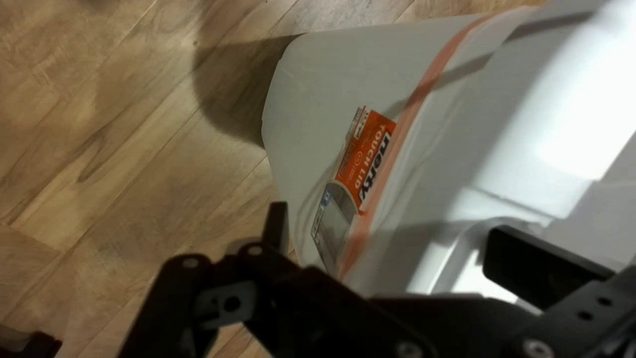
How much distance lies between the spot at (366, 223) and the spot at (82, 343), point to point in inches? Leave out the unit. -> 32.7
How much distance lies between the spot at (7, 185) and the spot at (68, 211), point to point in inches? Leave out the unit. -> 3.9
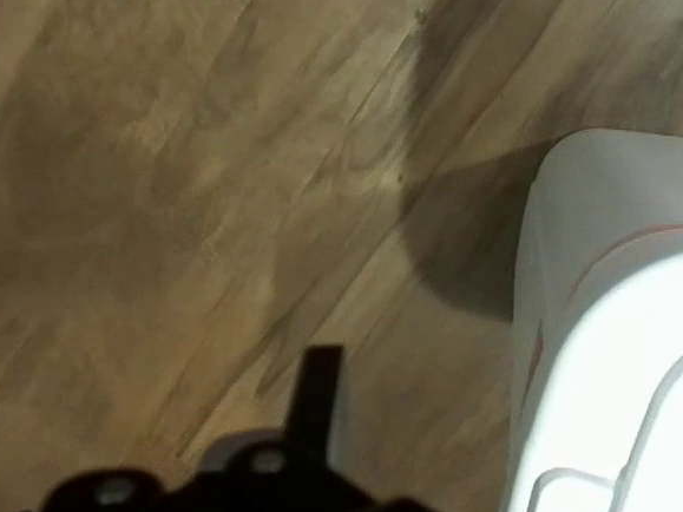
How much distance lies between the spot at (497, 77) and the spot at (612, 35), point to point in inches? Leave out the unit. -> 4.8
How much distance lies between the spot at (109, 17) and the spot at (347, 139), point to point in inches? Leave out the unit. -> 10.9
